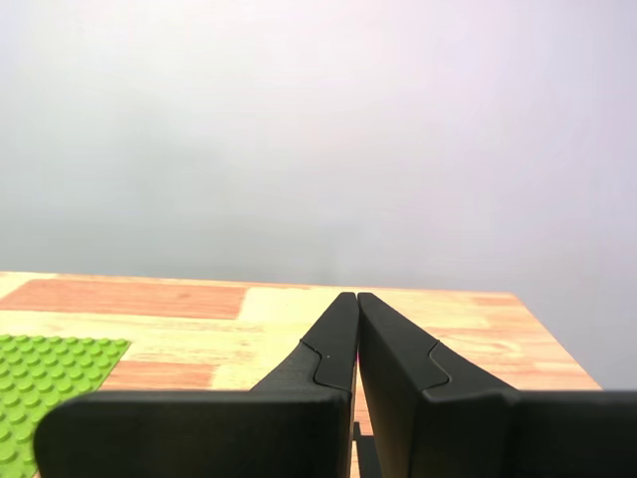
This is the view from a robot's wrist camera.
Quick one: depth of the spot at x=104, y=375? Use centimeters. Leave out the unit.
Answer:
35.2
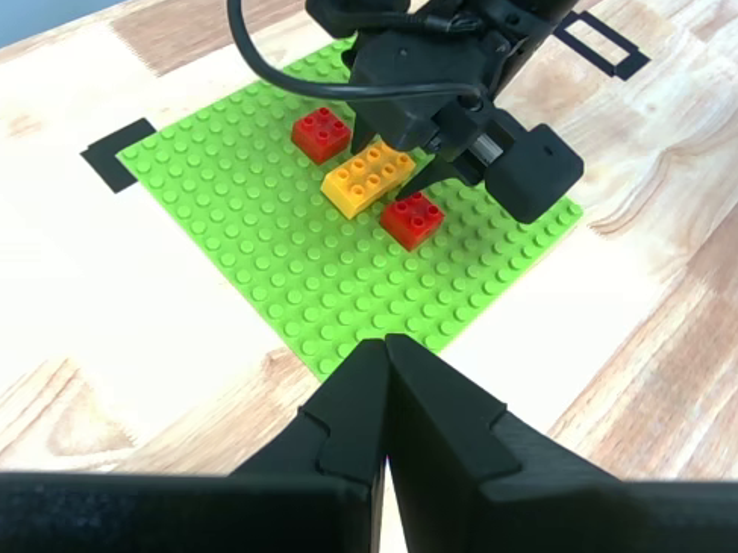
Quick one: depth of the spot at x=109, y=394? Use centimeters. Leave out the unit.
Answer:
32.9
